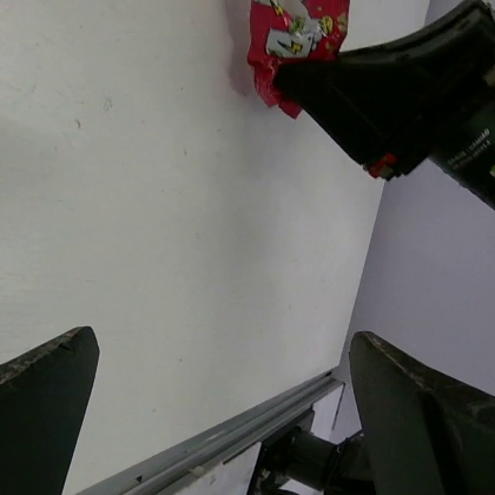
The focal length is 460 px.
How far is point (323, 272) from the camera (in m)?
0.582
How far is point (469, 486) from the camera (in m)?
0.072
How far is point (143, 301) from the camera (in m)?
0.268
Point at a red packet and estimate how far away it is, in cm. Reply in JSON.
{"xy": [291, 30], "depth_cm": 25.7}
